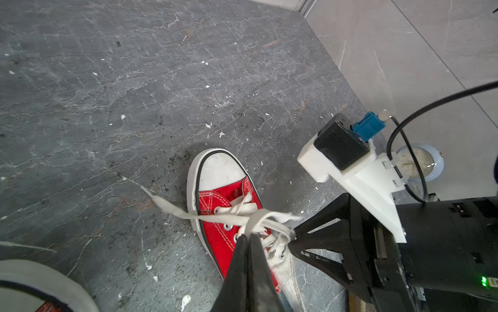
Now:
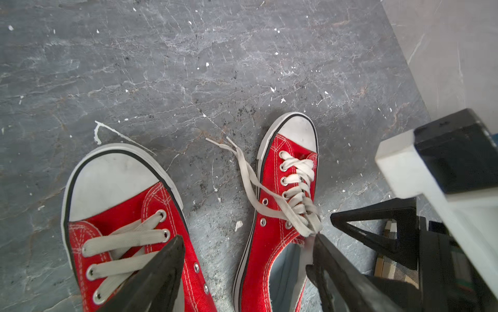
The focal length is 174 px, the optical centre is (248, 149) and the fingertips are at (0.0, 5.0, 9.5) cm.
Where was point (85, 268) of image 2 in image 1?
out of view
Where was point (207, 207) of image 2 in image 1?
[140, 295]
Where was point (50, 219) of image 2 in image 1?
out of view
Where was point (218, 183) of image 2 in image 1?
[152, 258]
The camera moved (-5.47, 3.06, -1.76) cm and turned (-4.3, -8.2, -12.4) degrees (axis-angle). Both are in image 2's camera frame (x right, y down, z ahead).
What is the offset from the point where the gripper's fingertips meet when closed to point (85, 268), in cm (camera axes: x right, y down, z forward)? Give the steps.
Match in image 1: out of view, so can't triangulate
Depth by eye ≈ 12.7 cm
Right of the camera ≈ -11.9 cm
Down from the camera ≈ 8.1 cm
Offset = (right, down, depth) - fingertips = (-11.9, 8.1, 12.7) - (0.0, 5.0, 9.5) = (-11.9, 3.1, 3.2) cm
Would closing now pinch that exact spot? no
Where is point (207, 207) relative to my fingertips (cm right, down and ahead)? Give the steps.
Match in image 1: (140, 295)
Lens distortion: small
Without the rotation = (140, 295) rotated by (4.3, 8.2, 12.4) degrees = (153, 244)
Parallax in x = 153 - 207 = -54 px
Pixels from centre = 153 - 248 = -95 px
Depth = (focal length · move right - pixels from centre · move ahead) / parallax = (174 · (-5.47) - (-95) · (-1.76)) / (-54) = (-951.78 - 167.2) / (-54) = -1118.98 / (-54) = 20.7 cm
Right of the camera ≈ -4.9 cm
Down from the camera ≈ 6.5 cm
Offset = (right, down, depth) - fingertips = (-4.9, 6.5, 20.7) - (0.0, 5.0, 9.5) = (-4.9, 1.5, 11.2) cm
Would closing now pinch that exact spot? no
